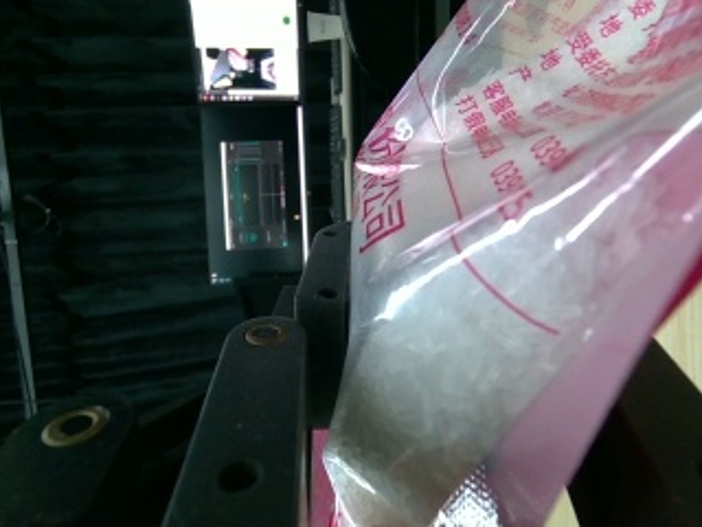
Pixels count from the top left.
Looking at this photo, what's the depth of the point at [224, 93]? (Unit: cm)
174.8 centimeters

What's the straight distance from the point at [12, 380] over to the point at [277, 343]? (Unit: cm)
273.7 centimeters

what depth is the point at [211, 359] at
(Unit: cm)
224.8 centimeters

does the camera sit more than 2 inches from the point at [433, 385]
yes

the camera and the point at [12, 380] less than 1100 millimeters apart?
no

